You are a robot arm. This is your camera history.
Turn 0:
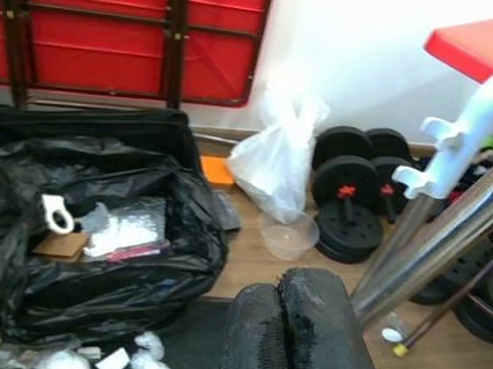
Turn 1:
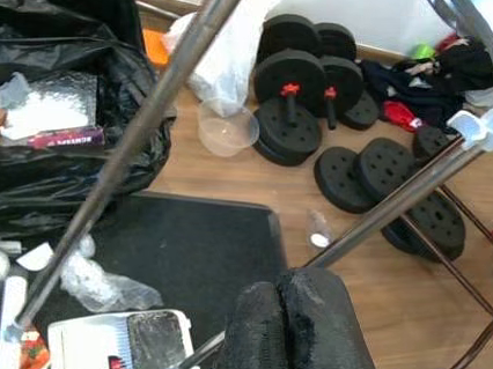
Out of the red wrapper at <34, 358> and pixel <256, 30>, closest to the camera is the red wrapper at <34, 358>.
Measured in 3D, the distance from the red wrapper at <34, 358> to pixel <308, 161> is 80 centimeters.
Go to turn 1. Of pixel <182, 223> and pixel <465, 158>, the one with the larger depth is pixel <182, 223>.
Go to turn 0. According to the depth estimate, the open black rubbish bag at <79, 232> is 94 centimeters from the camera.
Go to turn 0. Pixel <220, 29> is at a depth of 116 centimeters.
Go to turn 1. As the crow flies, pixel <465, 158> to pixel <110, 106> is 66 centimeters.
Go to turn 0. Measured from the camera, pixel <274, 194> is 123 centimeters away.
